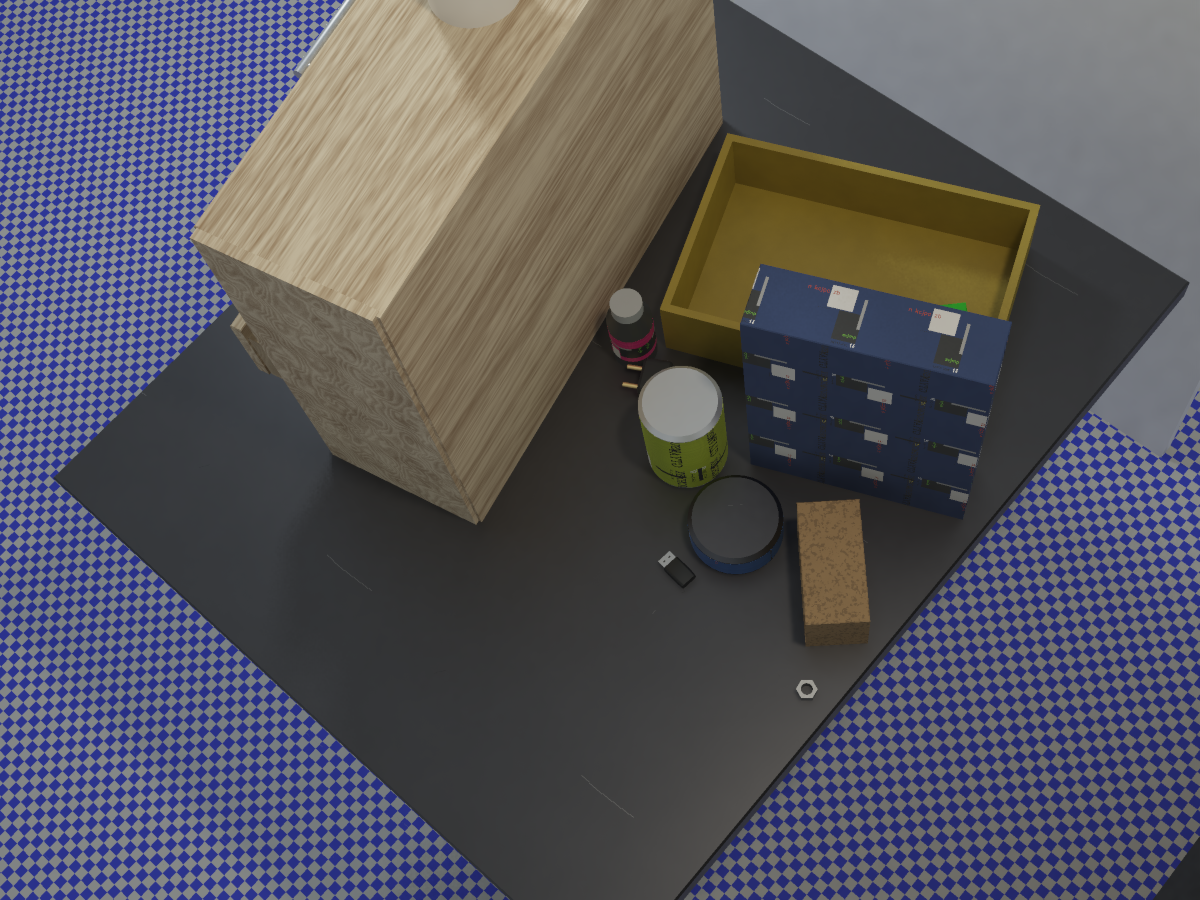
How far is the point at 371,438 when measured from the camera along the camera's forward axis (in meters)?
1.417

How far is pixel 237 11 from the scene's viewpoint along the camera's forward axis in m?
2.745

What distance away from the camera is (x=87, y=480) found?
1.561m

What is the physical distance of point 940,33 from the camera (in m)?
1.840

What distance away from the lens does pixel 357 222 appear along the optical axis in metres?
1.173

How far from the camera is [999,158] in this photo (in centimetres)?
194.9

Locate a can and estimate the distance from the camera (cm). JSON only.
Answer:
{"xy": [683, 426], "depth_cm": 139.0}

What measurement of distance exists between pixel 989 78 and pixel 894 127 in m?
0.285

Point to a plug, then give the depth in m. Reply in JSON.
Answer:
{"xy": [677, 570], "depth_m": 1.445}

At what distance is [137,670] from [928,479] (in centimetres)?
132.2

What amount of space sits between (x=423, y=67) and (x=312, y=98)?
8.7 centimetres

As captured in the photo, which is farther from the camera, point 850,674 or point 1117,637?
point 1117,637

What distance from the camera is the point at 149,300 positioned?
2.528m

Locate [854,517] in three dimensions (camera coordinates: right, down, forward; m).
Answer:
(0.219, 0.058, 1.388)

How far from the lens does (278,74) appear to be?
8.792 ft

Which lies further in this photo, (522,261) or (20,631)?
(20,631)

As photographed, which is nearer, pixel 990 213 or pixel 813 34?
pixel 990 213

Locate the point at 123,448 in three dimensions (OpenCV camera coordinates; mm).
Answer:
(-463, -1, 1571)

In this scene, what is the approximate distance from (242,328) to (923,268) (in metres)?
0.640
